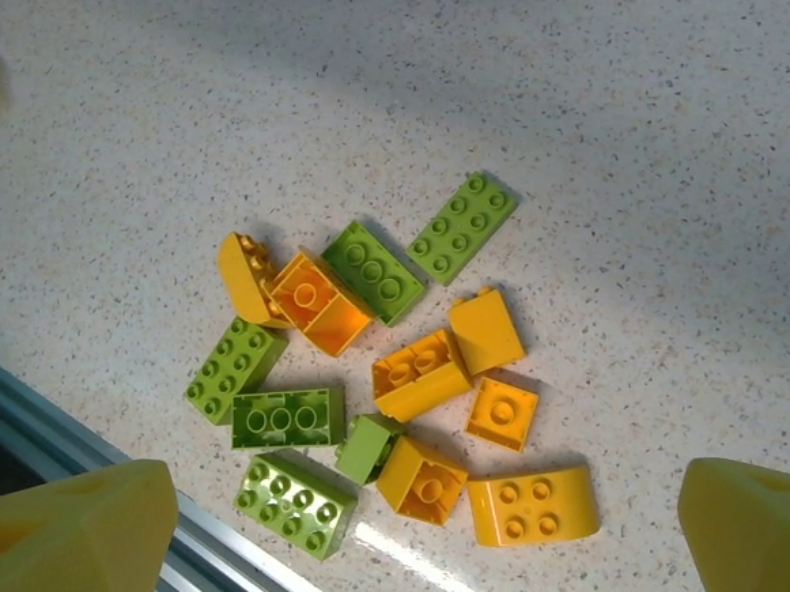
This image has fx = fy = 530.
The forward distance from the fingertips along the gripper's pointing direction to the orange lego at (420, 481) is 13 cm.
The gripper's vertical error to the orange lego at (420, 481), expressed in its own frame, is 14 cm down.
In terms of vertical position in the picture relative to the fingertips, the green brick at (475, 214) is further up.
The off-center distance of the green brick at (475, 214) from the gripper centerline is 3 cm right.
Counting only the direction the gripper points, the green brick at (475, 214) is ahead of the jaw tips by 22 cm.
